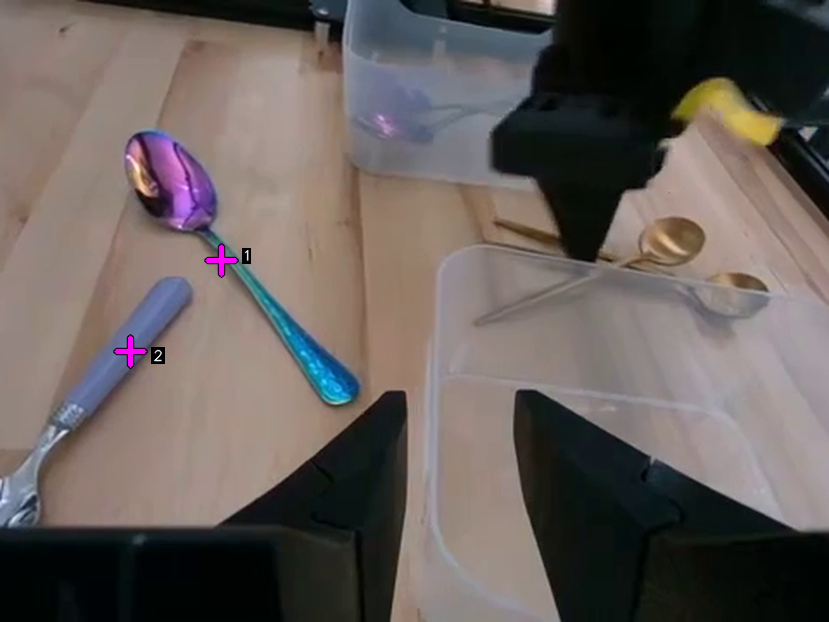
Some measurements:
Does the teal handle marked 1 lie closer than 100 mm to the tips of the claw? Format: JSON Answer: {"result": false}
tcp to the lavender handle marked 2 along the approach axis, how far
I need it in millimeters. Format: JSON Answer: {"result_mm": 137}
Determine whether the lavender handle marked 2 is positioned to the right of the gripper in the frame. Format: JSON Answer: {"result": false}
